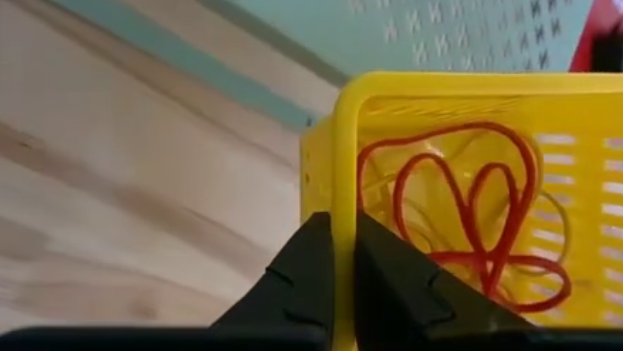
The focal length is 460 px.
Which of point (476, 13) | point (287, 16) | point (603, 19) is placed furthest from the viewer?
point (603, 19)

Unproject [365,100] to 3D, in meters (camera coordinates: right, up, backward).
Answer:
(0.011, 0.015, -0.093)

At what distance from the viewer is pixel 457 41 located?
367 mm

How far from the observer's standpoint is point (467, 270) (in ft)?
0.510

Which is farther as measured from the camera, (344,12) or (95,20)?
(344,12)

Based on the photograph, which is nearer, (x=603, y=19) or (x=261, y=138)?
(x=261, y=138)

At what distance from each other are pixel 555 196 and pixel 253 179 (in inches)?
7.45

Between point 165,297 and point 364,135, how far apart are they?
201 millimetres

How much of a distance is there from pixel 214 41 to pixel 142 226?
0.390 feet

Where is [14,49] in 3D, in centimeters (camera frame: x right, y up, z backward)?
(-15.1, 6.4, -22.4)

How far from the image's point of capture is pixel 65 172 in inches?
9.73

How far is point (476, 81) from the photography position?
0.331 feet

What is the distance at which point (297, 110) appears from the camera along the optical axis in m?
0.308

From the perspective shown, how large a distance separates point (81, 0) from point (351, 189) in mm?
214

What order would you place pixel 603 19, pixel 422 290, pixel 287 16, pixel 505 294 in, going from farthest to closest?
1. pixel 603 19
2. pixel 287 16
3. pixel 505 294
4. pixel 422 290

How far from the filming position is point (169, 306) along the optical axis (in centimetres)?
29.2

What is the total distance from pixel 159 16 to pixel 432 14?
0.676 ft

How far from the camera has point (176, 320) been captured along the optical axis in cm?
29.6

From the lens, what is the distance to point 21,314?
251 millimetres

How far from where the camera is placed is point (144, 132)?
26.3 centimetres

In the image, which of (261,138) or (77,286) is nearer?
(77,286)

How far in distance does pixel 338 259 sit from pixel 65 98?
210 millimetres

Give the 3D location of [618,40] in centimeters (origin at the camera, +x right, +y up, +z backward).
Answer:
(28.1, 12.4, -41.9)
